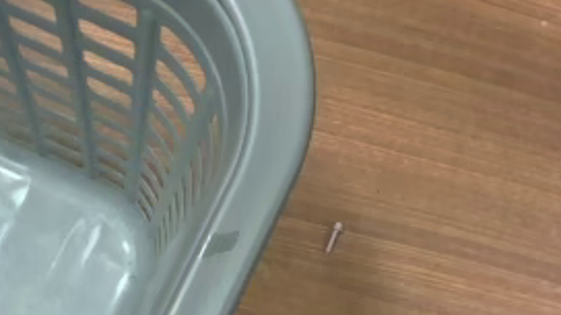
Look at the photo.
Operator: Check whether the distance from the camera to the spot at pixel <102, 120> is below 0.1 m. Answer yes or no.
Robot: no
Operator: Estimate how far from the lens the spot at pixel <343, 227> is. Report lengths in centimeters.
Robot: 47.3
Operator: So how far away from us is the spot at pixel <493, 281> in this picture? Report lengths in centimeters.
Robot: 48.0
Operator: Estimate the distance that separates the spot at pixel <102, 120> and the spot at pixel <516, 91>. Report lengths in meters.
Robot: 0.329
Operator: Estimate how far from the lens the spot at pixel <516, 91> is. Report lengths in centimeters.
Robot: 52.8
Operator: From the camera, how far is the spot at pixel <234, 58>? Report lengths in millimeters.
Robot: 199
